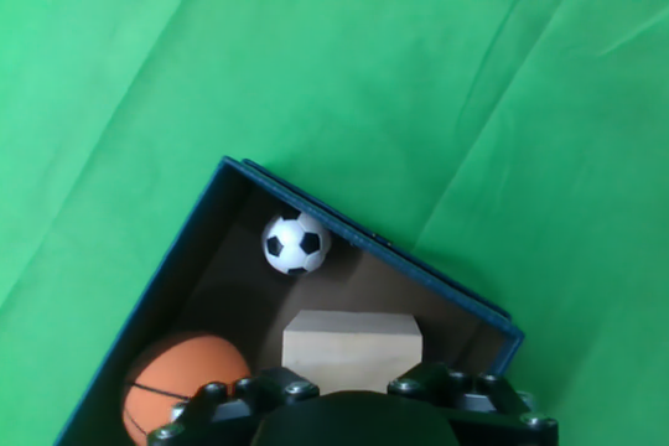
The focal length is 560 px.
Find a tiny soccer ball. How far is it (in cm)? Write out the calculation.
Location: (297, 239)
Edges: (266, 229), (323, 258)
Apparent size = sqrt((323 - 266)^2 + (258 - 229)^2) = 64 px
Real size ≈ 3.1 cm
Depth = focal length * real size / apparent size = 560 * 3.1 / 64 = 27.1 cm
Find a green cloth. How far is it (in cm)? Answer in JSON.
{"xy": [523, 131], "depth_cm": 30.4}
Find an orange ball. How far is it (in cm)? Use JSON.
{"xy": [192, 359], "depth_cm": 25.4}
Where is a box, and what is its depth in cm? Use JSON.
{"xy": [217, 291], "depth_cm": 30.3}
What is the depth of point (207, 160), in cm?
30.7
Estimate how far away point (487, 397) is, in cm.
14.6
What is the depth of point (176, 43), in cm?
30.8
